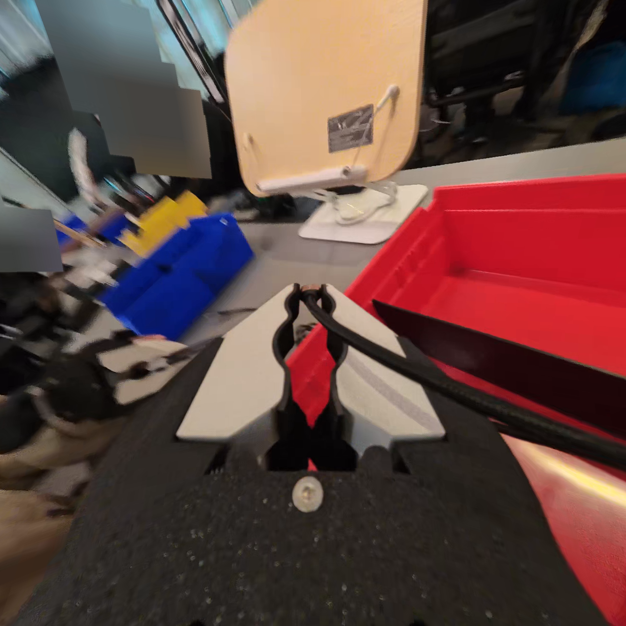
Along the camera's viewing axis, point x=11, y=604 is 26.4 cm out.
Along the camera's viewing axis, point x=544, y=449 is 18.5 cm out.
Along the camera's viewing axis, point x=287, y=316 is 10.5 cm out.
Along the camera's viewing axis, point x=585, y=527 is 15.6 cm out.
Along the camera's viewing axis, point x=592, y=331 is 21.9 cm out.
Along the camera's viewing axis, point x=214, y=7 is 448.5 cm out.
